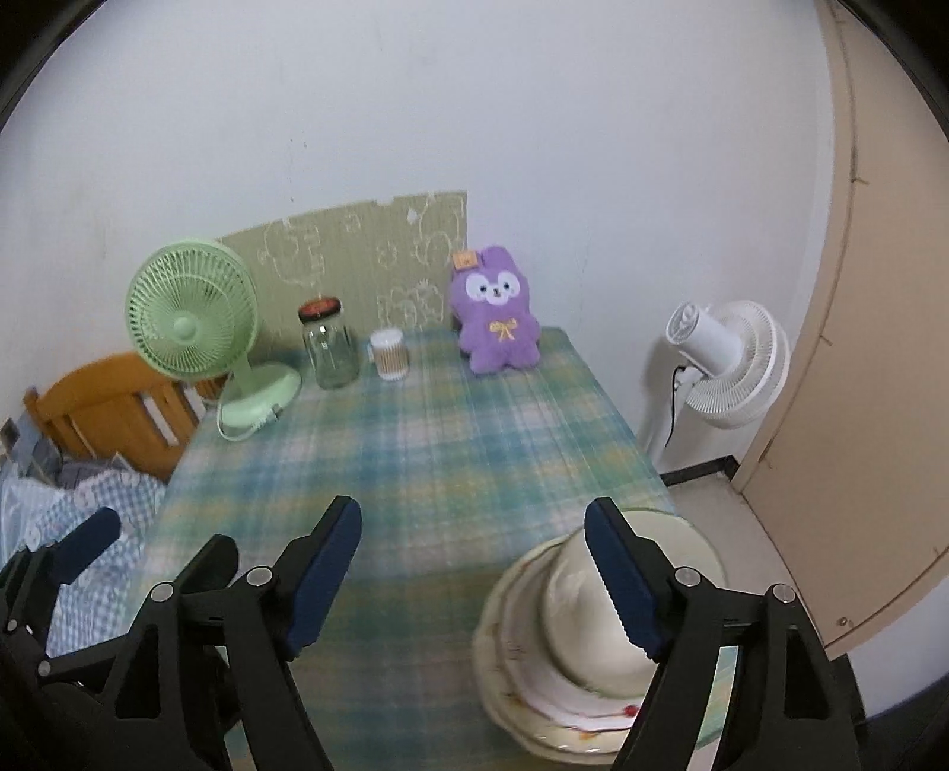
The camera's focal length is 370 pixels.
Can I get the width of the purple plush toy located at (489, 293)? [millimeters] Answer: 119 millimeters
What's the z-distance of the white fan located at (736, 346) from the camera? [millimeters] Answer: 583 millimeters
